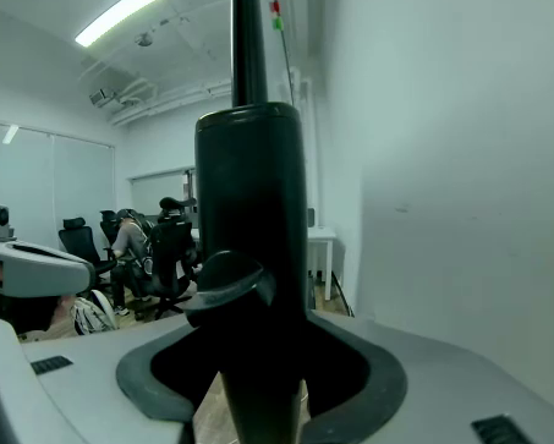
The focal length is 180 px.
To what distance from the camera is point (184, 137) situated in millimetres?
2691

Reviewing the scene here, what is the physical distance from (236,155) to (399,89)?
100.6 centimetres

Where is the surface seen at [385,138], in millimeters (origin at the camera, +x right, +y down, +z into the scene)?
(604, -447, 898)

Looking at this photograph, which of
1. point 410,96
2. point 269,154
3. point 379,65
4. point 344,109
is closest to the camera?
point 269,154

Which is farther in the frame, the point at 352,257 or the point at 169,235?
the point at 352,257

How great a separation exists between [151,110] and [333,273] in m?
3.879

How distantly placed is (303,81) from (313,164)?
50.31 inches

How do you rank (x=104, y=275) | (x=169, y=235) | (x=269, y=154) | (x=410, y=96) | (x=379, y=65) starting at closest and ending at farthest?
(x=269, y=154), (x=410, y=96), (x=379, y=65), (x=169, y=235), (x=104, y=275)

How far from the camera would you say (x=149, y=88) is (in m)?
2.248

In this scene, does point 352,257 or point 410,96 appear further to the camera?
point 352,257

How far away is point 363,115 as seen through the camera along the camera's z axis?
1.155 m

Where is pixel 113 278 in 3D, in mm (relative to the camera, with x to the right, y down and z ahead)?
(-1705, 616, 1474)

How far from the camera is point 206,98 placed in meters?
2.380

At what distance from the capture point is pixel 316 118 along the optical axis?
96.77 inches

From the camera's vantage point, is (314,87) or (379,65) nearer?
(379,65)

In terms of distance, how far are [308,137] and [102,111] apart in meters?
3.731

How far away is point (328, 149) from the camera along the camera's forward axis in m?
2.468

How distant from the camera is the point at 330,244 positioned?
6.273 ft

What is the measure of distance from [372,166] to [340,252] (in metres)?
1.262

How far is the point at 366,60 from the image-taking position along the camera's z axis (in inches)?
35.06

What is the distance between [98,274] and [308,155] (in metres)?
3.224

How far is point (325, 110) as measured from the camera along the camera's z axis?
242.8cm

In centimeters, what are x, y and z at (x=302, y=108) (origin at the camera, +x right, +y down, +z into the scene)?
(40.5, -166.3, 245.7)
